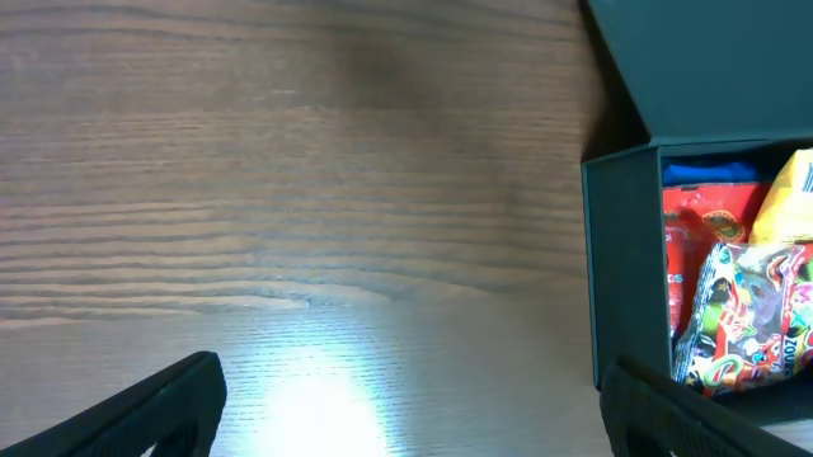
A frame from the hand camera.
Measured from the fingertips, the yellow packet is 12.1 inches away.
